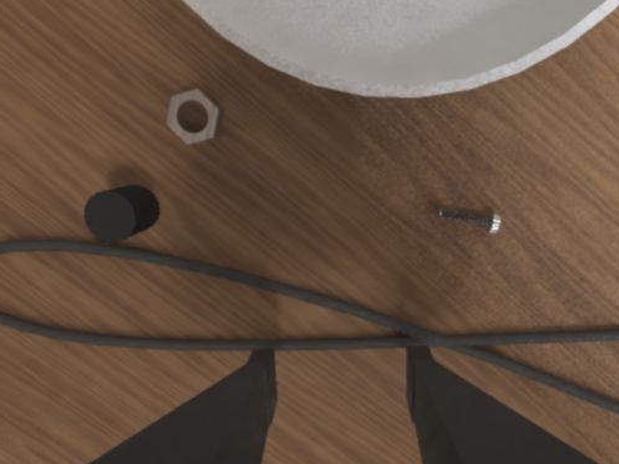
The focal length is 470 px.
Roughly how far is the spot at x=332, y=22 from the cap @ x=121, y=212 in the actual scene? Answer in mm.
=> Somewhere around 89 mm.
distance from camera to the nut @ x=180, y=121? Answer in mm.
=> That's 165 mm.
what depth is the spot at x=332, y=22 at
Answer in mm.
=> That's 147 mm.
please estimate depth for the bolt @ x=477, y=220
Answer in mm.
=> 164 mm, roughly.
